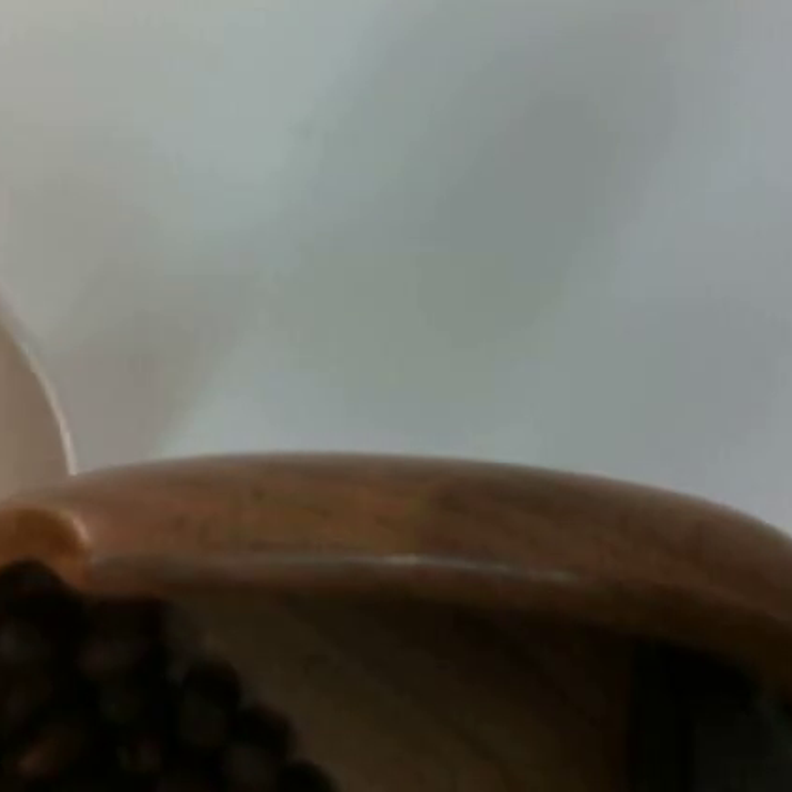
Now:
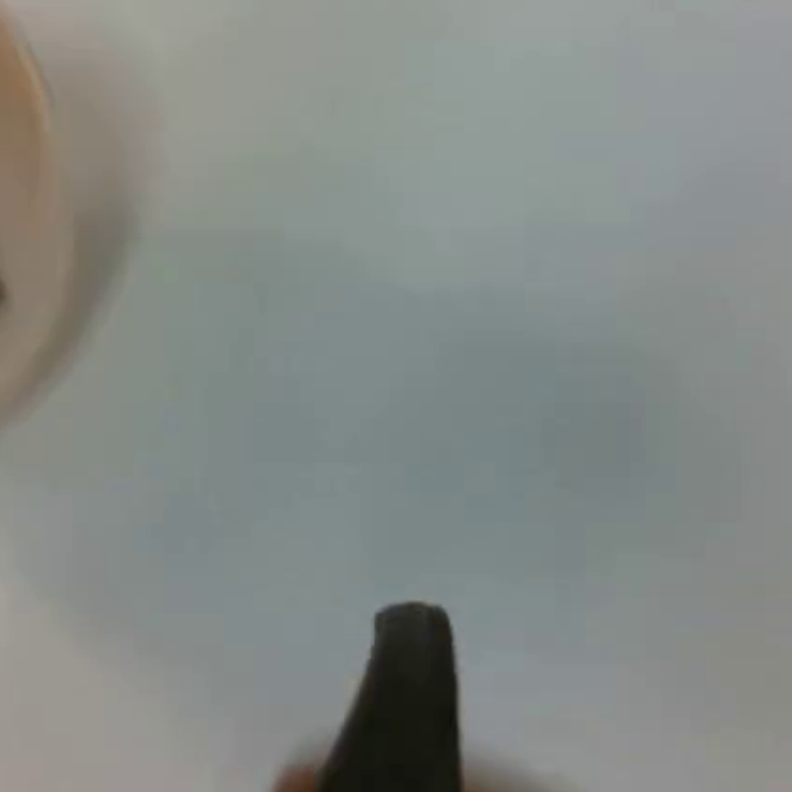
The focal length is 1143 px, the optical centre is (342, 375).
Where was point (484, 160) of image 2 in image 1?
[476, 183]
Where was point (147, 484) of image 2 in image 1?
[112, 461]
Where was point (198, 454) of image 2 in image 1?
[163, 439]
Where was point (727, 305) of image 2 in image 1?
[680, 367]
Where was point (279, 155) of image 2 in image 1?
[272, 143]
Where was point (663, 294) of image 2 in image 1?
[623, 347]
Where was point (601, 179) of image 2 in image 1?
[586, 221]
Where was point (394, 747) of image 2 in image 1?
on the gripper
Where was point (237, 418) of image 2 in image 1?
[204, 410]
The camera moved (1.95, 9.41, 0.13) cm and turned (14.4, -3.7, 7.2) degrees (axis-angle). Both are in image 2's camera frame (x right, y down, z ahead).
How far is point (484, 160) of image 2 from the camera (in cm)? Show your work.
Match in image 1: (476, 183)
Lens distortion: small
Without the rotation = (476, 183) rotated by (-14.4, 3.7, -7.2) degrees = (542, 451)
Disparity in y = 451 - 160 = 291 px
Pixels from centre = 451 - 375 = 76 px
Depth = (focal length * move down - pixels from centre * move ahead) / disparity = (1143 * 9.41 - 76 * 0.13) / 291 = (10755.63 - 9.88) / 291 = 10745.75 / 291 = 36.9 cm
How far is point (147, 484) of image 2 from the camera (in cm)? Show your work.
Match in image 1: (112, 461)
Lens distortion: small
Without the rotation = (112, 461) rotated by (-14.4, 3.7, -7.2) degrees = (209, 784)
Disparity in y = 784 - 484 = 300 px
Pixels from centre = 784 - 375 = 409 px
Depth = (focal length * move down - pixels from centre * move ahead) / disparity = (1143 * 9.41 - 409 * 0.13) / 300 = (10755.63 - 53.17) / 300 = 10702.46 / 300 = 35.7 cm
